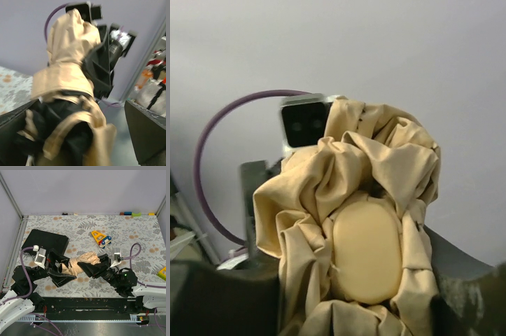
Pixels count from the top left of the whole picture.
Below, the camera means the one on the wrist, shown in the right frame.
The cream knob @ (366, 253) vs the point at (176, 42): is the first one nearer the camera? Format: JSON
Answer: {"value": true}
What depth does the camera see the umbrella @ (366, 176) at? Report lengths in cm. Format: JSON
Answer: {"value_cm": 9.7}
How far does the point at (287, 315) lie from the point of view of this shot? Report lengths in cm. Format: JSON
Answer: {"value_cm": 6.5}
Let me check the distance from the cream knob @ (366, 253) to the umbrella @ (366, 176). Report lengths in cm. Format: JSON
Answer: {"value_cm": 2.5}
Tell me the distance from the viewpoint to the point at (241, 155). Report lengths in cm. Format: JSON
Answer: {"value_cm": 71.1}
The point at (292, 303) or the point at (474, 97): which one is nearer the camera? Format: JSON
Answer: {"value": "point at (292, 303)"}
